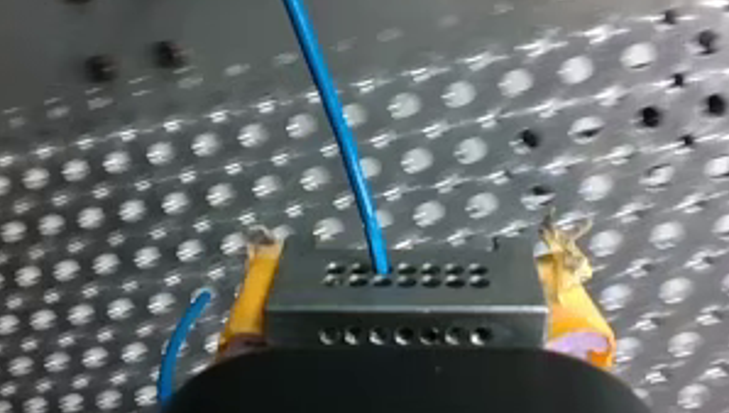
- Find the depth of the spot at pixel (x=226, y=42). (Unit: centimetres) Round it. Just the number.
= 28
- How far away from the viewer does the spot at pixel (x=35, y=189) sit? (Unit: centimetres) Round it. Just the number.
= 32
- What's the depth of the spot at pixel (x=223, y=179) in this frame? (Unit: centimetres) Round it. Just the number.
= 30
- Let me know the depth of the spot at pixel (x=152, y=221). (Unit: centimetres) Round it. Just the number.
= 31
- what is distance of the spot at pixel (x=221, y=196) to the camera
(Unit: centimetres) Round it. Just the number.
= 30
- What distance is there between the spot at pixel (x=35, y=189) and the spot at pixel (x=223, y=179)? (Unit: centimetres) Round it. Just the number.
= 8
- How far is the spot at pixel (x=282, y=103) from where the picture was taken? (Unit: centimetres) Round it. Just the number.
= 28
